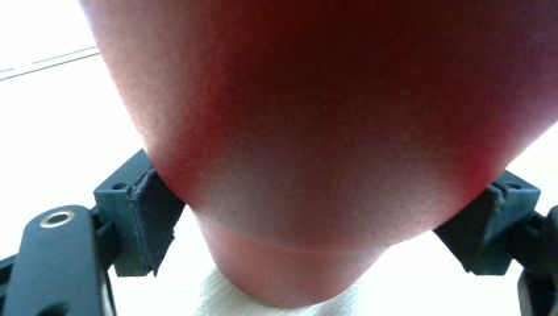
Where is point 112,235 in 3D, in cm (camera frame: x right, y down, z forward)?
(-4.2, 1.9, 7.1)

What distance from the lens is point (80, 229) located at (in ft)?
0.207

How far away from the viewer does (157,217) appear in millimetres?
79

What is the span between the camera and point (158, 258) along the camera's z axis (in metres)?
0.081

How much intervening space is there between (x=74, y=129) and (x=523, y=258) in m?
0.199

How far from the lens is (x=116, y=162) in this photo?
0.478ft

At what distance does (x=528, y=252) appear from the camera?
0.222 feet

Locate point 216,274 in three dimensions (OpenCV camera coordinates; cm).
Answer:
(-2.5, 4.7, 11.4)

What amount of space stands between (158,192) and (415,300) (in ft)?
0.344

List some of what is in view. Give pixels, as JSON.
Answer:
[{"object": "red cup wall", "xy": [316, 132]}]

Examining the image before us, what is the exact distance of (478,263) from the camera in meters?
0.075

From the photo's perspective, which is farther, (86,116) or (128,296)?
(86,116)

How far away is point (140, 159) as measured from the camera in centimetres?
8.2

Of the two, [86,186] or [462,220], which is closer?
[462,220]

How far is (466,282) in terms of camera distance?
0.120 m

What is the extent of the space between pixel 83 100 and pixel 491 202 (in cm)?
20.7

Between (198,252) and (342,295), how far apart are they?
2.44 inches

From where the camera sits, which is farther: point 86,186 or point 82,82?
point 82,82
